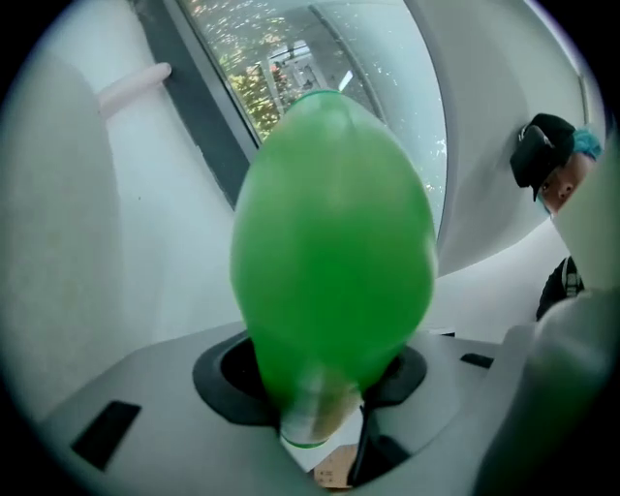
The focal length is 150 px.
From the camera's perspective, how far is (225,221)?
15.9cm

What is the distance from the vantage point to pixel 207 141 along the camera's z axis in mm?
126

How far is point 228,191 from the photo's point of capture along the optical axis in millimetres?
160

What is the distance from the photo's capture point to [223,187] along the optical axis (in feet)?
0.512

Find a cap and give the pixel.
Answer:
[548, 166]

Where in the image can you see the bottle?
[329,242]
